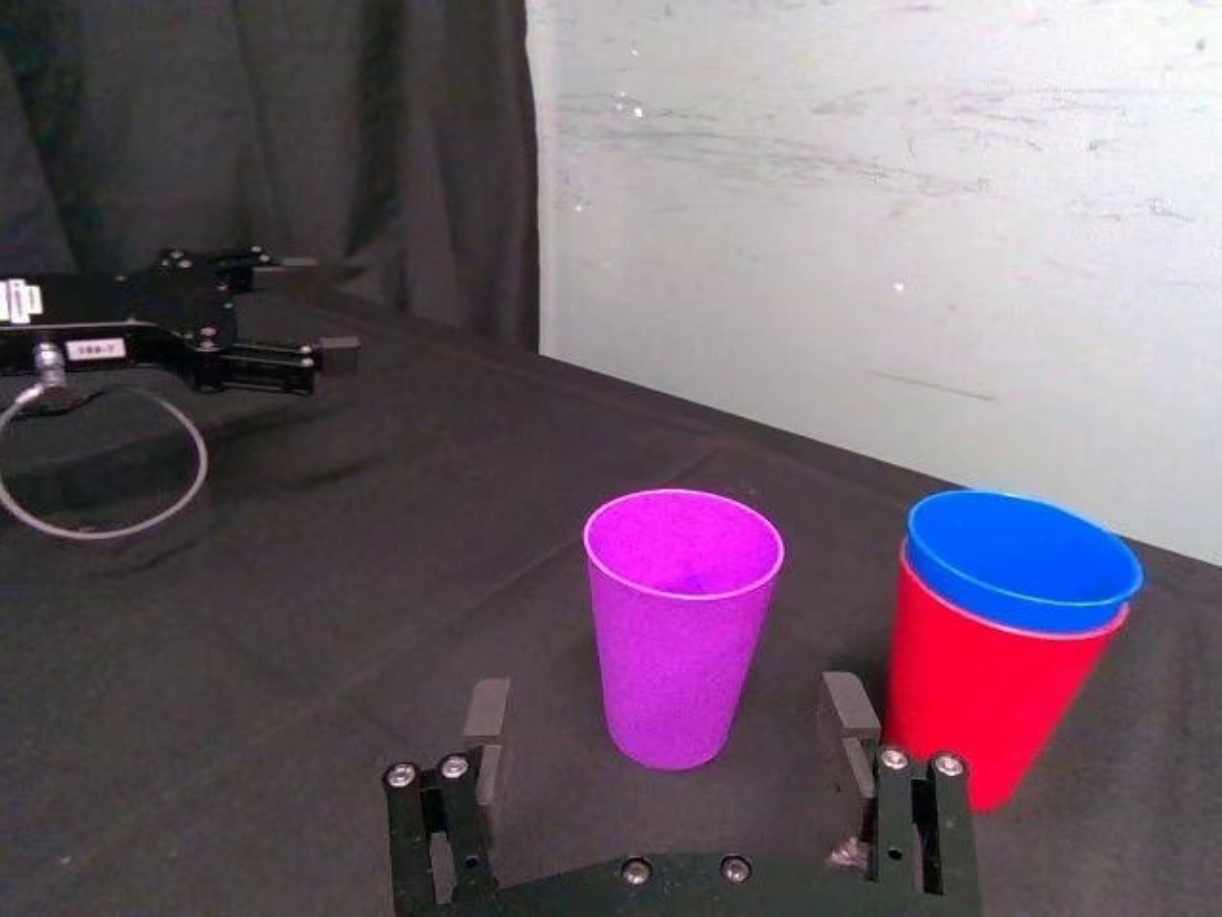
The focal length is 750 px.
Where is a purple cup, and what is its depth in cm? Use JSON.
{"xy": [682, 621], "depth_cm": 21.8}
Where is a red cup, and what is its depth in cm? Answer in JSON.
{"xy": [984, 686], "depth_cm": 21.7}
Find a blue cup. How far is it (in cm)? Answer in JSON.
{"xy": [1022, 558], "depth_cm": 25.5}
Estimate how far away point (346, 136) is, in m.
0.800
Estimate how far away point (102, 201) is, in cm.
69.6
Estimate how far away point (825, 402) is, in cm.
80.5
